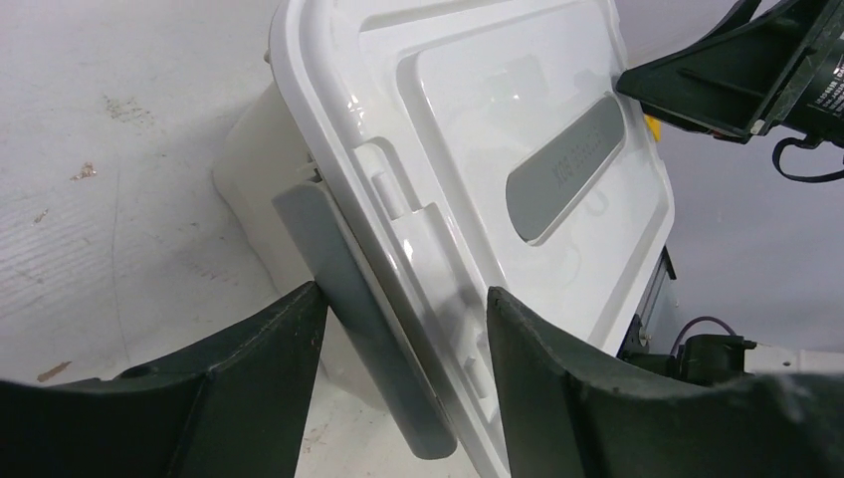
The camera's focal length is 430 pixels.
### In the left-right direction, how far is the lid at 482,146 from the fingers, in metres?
0.029 to the right

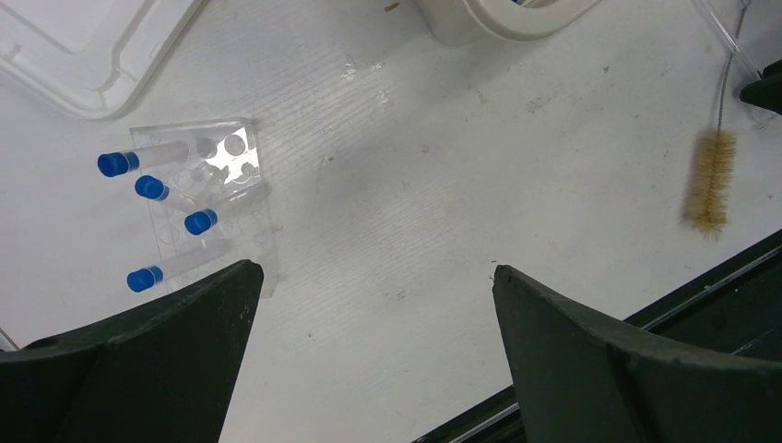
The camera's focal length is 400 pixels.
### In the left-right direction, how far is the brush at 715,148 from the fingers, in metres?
0.299 to the right

